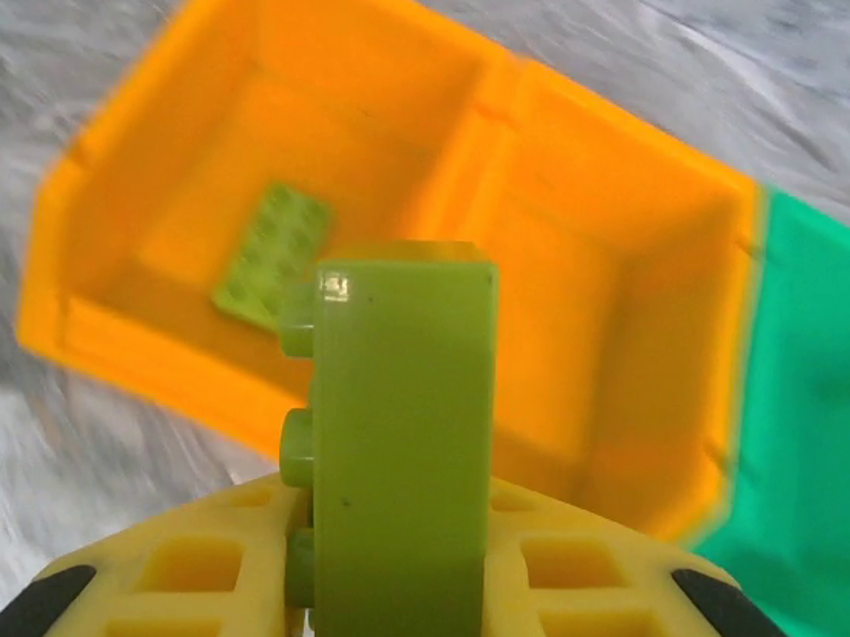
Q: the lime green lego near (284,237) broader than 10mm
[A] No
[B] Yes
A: [B] Yes
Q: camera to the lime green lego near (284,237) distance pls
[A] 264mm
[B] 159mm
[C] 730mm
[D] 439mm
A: [A] 264mm
